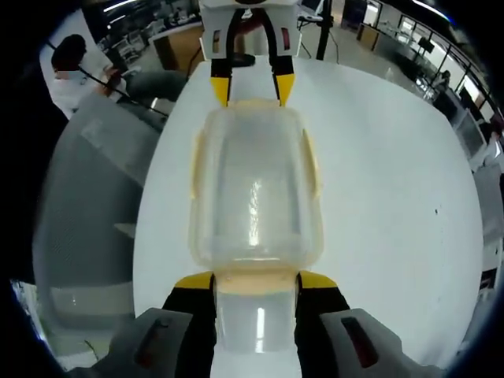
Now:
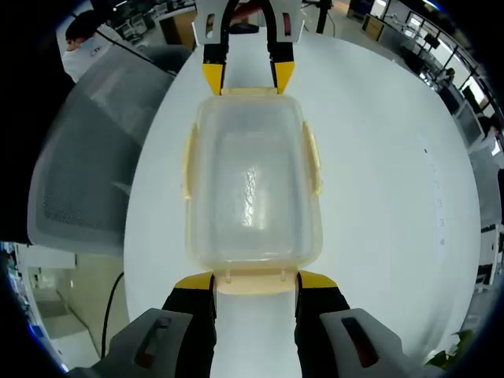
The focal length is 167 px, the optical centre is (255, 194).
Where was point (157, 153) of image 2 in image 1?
[152, 253]
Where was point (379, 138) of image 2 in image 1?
[391, 219]
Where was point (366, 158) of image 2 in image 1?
[374, 252]
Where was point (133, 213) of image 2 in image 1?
[141, 307]
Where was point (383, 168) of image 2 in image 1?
[389, 257]
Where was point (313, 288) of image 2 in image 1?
on the gripper
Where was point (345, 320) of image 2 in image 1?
on the gripper
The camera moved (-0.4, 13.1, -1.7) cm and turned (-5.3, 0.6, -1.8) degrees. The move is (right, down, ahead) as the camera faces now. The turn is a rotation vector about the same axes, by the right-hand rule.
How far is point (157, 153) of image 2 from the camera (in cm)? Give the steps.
In image 1: (152, 253)
Lens distortion: too large to triangulate
Depth by eye: about 22.8 cm
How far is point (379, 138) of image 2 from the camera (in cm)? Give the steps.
In image 1: (391, 219)
Lens distortion: too large to triangulate
Depth by eye: about 22.8 cm
